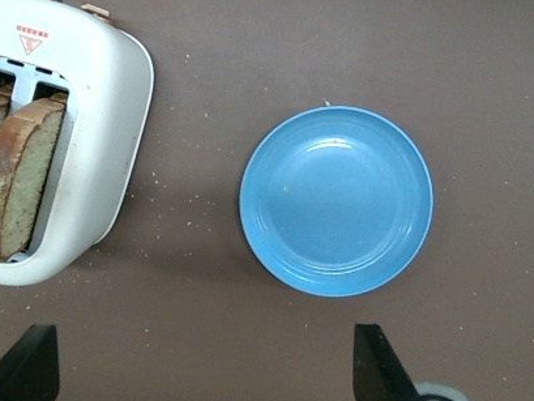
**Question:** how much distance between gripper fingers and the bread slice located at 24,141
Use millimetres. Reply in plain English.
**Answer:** Straight-line range from the fingertips to the bread slice located at 24,141: 201mm.

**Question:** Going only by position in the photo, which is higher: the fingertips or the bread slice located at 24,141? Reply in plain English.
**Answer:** The bread slice located at 24,141 is higher in the photo.

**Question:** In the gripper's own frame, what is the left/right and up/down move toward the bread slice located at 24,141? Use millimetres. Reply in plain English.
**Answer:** The sideways and vertical offset from the gripper's axis to the bread slice located at 24,141 is 123mm left and 51mm up.

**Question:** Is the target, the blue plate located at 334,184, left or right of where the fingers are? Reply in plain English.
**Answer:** To reach the blue plate located at 334,184, the hand has to go right.

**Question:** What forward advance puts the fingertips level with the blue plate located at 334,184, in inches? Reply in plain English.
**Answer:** The forward offset of the blue plate located at 334,184 from the gripper's fingertips along the gripper's axis is 14.5in.

